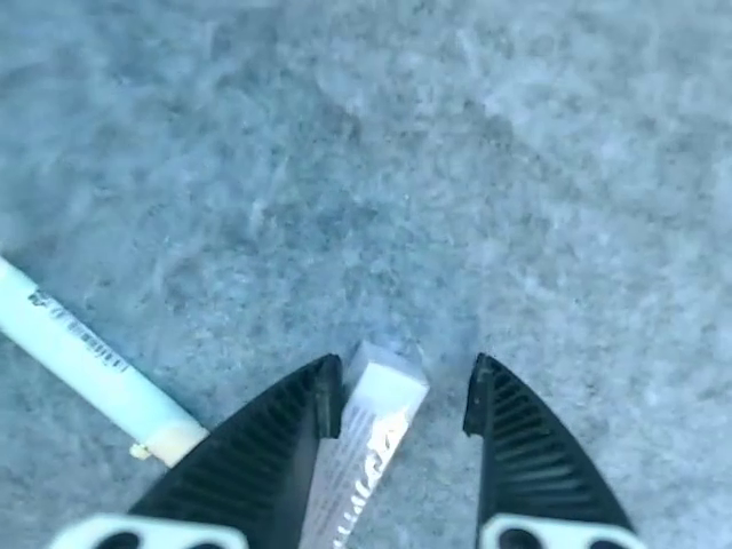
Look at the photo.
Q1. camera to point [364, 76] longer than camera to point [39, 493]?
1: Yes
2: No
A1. 2

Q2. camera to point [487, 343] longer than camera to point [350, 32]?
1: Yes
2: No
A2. 1

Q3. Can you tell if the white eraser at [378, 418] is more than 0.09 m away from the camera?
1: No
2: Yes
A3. 2

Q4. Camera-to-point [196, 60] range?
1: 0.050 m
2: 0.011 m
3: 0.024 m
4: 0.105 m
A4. 4

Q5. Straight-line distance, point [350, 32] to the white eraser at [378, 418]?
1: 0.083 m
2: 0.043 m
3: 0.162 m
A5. 1

